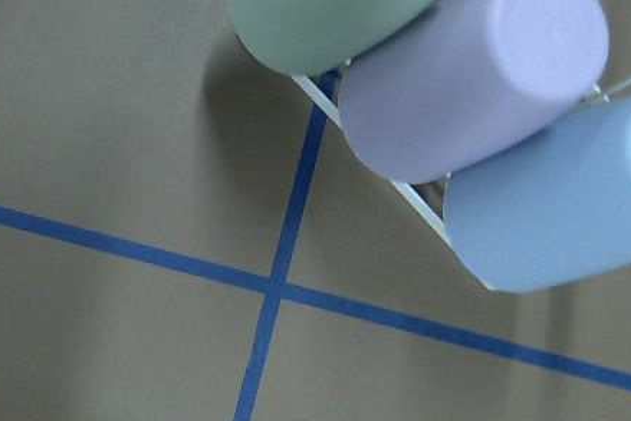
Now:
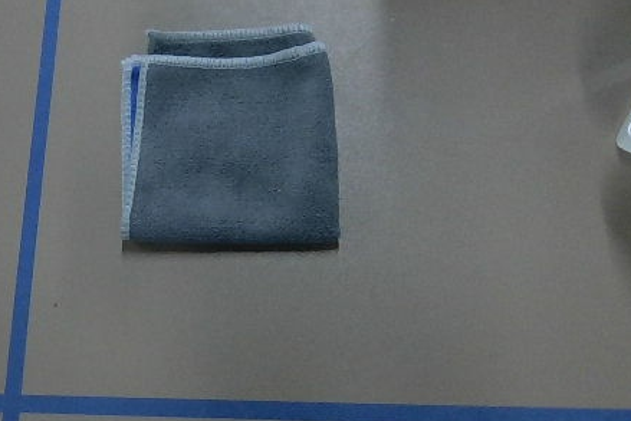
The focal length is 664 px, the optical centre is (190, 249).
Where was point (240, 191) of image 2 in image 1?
out of view
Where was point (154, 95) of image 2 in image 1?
out of view
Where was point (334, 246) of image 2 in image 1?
out of view
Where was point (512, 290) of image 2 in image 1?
[98, 123]
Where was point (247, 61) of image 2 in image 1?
out of view
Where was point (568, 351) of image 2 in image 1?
[126, 187]
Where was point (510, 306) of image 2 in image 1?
[92, 137]
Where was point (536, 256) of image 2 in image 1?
[130, 99]
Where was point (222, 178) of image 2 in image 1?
out of view
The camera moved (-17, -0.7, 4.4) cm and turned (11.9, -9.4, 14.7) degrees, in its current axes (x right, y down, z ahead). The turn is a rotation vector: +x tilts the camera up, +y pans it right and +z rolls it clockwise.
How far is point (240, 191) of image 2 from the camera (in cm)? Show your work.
Match in image 1: out of view, so can't triangulate
Depth by eye ≈ 38.2 cm
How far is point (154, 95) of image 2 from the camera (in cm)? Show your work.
Match in image 1: out of view, so can't triangulate
Depth by eye ≈ 40.1 cm
